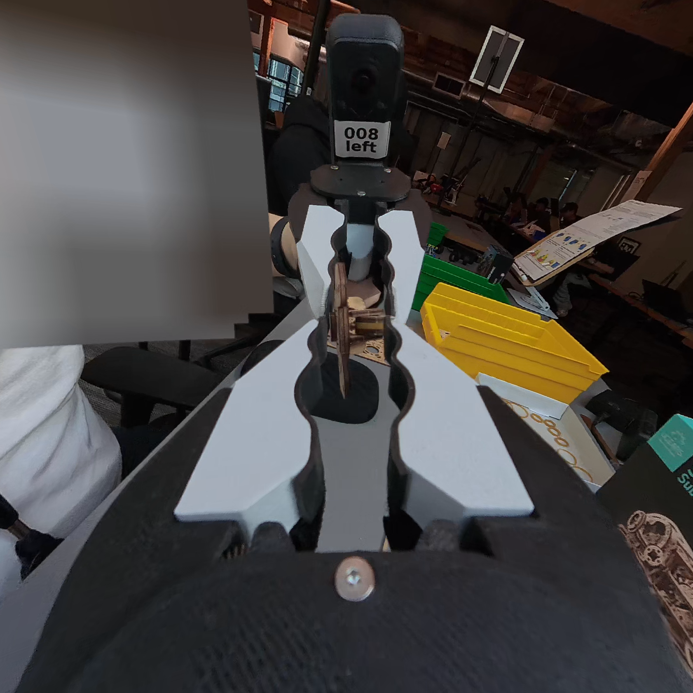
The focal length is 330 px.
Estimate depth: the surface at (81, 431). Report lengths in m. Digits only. 0.33
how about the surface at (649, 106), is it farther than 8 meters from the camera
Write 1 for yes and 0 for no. 0
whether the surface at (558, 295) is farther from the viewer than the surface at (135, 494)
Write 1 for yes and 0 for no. 1
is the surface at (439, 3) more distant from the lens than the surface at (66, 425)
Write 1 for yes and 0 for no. 1
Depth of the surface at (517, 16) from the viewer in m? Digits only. 3.75
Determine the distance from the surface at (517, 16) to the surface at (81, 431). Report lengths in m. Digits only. 5.62
